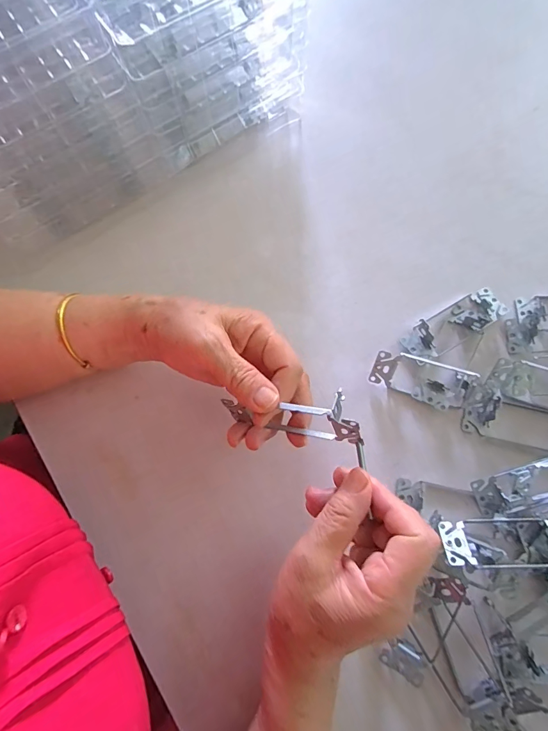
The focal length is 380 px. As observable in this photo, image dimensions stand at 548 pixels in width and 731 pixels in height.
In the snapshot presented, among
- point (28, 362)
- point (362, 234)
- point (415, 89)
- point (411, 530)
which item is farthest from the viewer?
point (415, 89)

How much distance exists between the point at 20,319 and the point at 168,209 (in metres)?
0.188

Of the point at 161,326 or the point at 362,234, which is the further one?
the point at 362,234

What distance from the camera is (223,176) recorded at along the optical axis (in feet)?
1.386

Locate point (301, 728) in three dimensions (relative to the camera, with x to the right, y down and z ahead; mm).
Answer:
(16, 220, 233)

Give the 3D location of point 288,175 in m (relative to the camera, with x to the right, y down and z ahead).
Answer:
(0.016, -0.209, 0.423)

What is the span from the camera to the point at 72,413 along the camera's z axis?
358mm

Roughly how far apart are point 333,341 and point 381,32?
1.301 ft

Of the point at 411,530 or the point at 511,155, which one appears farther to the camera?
the point at 511,155

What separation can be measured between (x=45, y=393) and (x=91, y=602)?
0.639 ft

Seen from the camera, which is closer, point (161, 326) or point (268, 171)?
point (161, 326)

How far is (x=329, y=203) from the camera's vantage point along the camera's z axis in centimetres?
41.1

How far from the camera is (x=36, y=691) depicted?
19.7 centimetres

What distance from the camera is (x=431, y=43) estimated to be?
1.511 feet

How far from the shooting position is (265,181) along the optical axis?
42.2 centimetres

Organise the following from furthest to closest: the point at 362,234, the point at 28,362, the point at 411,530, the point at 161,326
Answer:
the point at 362,234
the point at 28,362
the point at 161,326
the point at 411,530

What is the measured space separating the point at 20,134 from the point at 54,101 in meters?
0.037

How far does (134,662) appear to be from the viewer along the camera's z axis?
0.241 meters

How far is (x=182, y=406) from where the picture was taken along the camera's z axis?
14.19 inches

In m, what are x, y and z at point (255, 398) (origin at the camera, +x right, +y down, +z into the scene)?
(-0.013, 0.023, 0.269)

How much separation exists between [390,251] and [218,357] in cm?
23.2

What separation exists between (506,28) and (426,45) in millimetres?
97

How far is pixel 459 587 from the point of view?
30.1 cm
